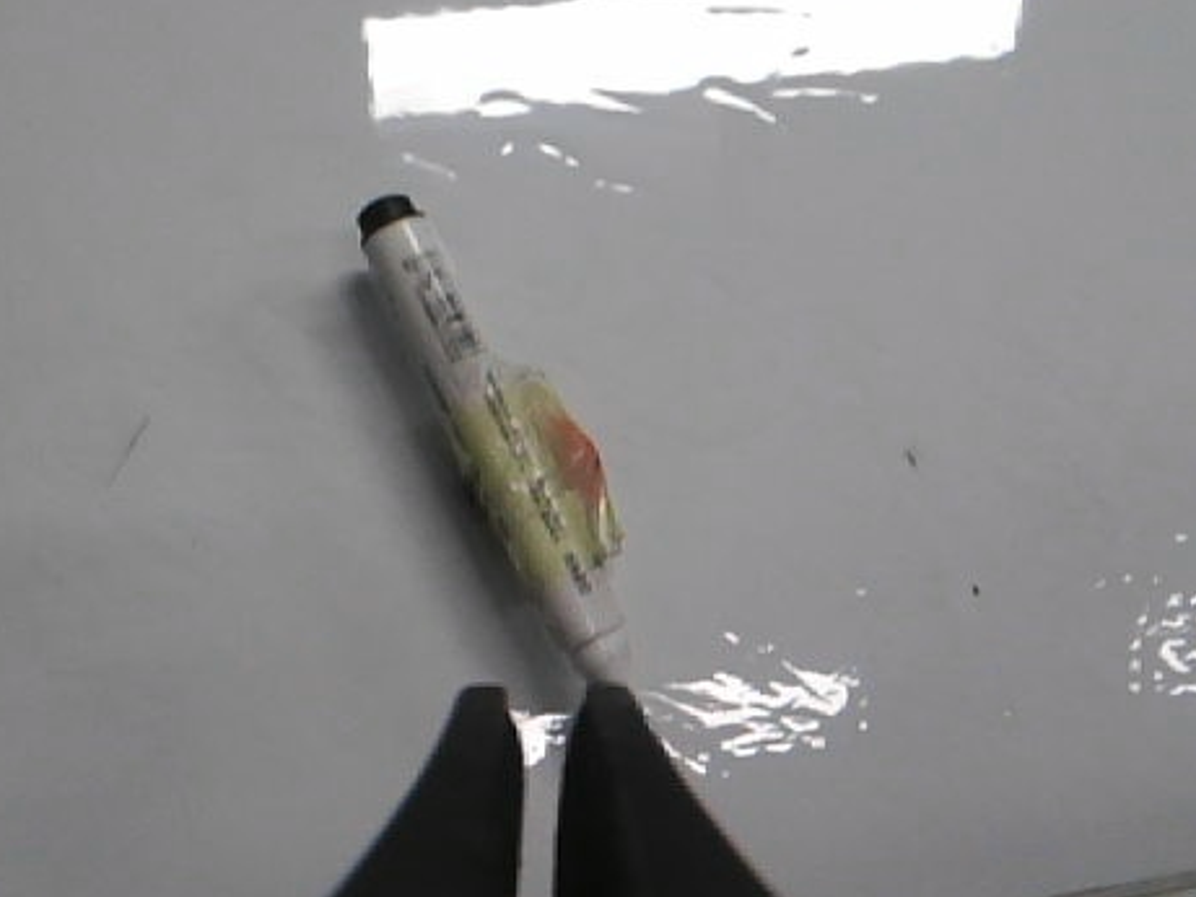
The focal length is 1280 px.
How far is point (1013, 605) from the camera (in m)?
0.300
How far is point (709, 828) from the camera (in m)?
0.089
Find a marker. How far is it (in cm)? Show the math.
Location: (530, 460)
Opposite edges: (386, 197), (629, 643)
Apparent size = sqrt((629 - 386)^2 + (643 - 197)^2) = 508 px
Real size: about 10.8 cm
Distance from the camera = focal length * real size / apparent size = 1280 * 10.8 / 508 = 27.2 cm
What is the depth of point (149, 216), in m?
0.291
